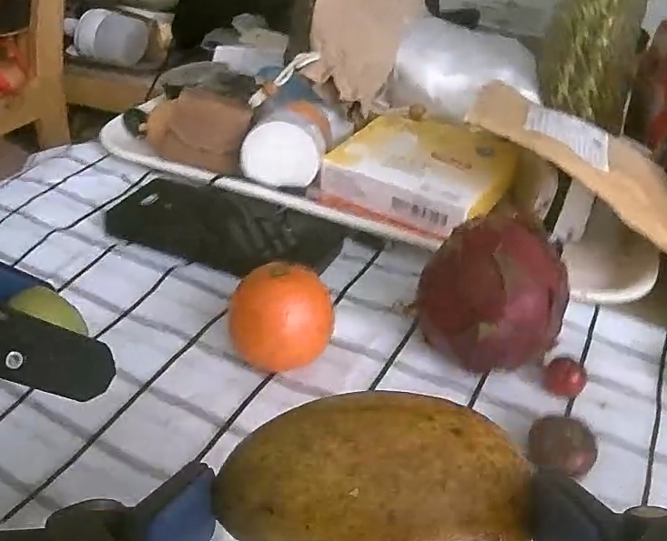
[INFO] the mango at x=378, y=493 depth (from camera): 126 mm.
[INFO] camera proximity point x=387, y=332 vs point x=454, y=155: Point x=387, y=332.
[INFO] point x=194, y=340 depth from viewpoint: 343 mm.
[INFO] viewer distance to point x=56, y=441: 279 mm.
